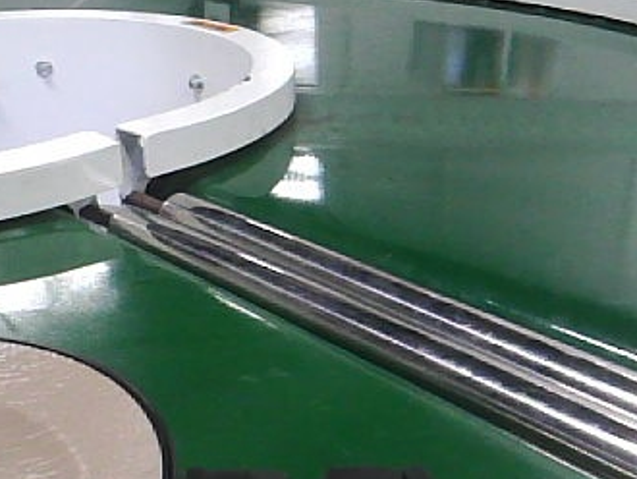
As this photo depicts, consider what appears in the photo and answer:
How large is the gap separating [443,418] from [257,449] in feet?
0.273

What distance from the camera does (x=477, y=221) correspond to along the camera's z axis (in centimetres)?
62.5

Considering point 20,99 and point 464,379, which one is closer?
point 464,379

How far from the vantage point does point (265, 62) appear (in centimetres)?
86.7

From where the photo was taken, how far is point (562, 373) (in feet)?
1.496

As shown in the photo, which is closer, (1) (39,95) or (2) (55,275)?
(2) (55,275)

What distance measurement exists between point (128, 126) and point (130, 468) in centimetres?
40.4

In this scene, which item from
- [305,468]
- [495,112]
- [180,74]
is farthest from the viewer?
[180,74]

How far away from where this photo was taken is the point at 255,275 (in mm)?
556

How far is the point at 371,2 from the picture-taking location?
1.318 m

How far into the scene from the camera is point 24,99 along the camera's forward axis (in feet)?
3.544

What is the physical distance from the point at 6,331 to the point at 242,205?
213mm

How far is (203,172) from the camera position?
2.336 ft

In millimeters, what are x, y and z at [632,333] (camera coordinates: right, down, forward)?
(160, 48, 489)

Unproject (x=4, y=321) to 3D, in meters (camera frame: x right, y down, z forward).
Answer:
(-0.165, 0.043, 0.496)

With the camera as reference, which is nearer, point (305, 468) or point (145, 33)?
point (305, 468)

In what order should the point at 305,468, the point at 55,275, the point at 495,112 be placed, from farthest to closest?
1. the point at 495,112
2. the point at 55,275
3. the point at 305,468

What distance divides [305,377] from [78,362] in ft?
0.396

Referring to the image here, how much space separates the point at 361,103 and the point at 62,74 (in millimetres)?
389

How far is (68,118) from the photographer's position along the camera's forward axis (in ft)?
3.568

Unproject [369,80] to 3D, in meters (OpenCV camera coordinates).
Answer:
(0.051, -0.159, 0.958)

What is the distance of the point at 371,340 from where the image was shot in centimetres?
48.8

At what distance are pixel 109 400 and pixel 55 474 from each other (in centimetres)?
3.2
